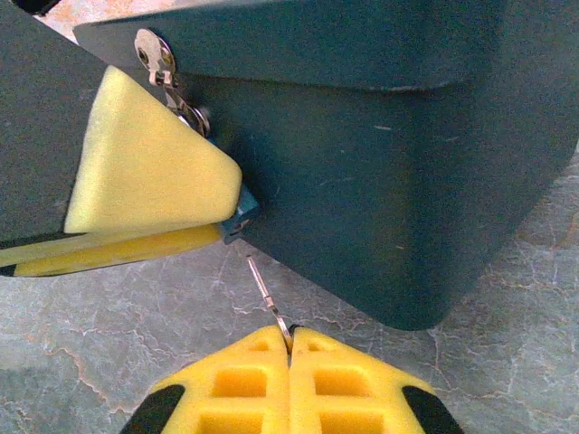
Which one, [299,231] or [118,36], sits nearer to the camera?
[299,231]

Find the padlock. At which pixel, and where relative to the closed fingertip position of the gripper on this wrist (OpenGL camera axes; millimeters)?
(239, 217), offset (-15, 34, -1)

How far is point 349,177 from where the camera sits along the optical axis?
7.1cm

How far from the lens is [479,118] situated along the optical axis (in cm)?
6.1

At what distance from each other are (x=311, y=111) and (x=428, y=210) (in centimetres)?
2.9

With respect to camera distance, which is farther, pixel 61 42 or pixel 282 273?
pixel 282 273

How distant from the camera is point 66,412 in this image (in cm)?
20.3

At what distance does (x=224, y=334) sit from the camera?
18.0 cm

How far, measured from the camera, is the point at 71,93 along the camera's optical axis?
0.070 m

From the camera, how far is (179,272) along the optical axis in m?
0.221

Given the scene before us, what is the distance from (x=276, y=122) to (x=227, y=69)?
0.055 feet

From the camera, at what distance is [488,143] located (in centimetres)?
6.8

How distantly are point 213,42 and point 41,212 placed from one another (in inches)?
1.96

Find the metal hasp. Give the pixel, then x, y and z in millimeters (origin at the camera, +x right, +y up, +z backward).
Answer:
(159,60), at (-38, 44, -99)

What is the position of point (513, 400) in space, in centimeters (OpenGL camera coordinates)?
(7.1, -6.0, -11.3)

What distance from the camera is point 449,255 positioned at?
7.5 centimetres

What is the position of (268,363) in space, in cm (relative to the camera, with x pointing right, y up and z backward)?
(-0.5, -3.1, -7.2)

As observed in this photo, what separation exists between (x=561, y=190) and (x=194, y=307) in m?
0.185

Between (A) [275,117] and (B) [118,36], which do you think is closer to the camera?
(A) [275,117]

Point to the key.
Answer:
[270,300]

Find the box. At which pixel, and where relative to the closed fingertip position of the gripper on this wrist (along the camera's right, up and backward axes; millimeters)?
(389, 163), offset (17, 44, 31)
